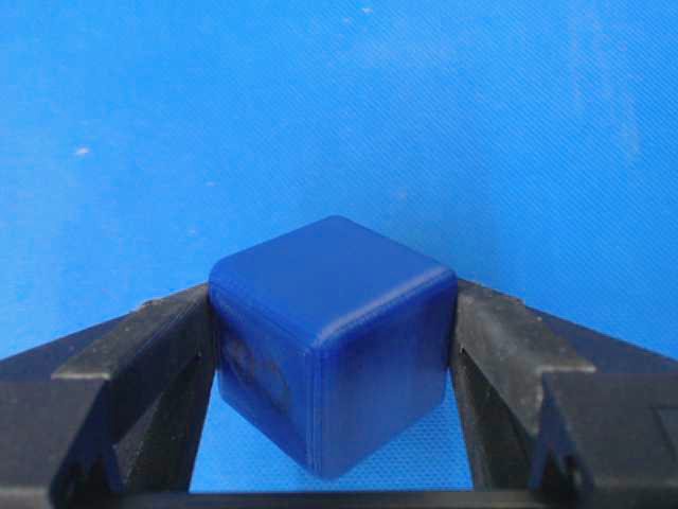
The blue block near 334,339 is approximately 5.6 centimeters in width.
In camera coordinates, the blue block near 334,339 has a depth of 12.4 centimeters.
